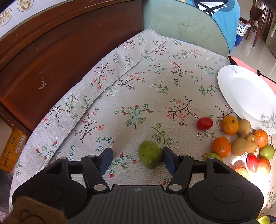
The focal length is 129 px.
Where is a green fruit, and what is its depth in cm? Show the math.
Pixel: (150, 156)
Edges: (141, 142), (158, 165)
Span in the image = √((158 - 141)² + (165 - 142)²) = 29 px
Actual span ≈ 3.5 cm
Depth = focal length × actual span / span in the image = 129 × 3.5 / 29 = 15.6 cm
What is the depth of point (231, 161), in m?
0.148
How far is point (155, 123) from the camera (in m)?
0.190
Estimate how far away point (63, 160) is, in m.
0.085
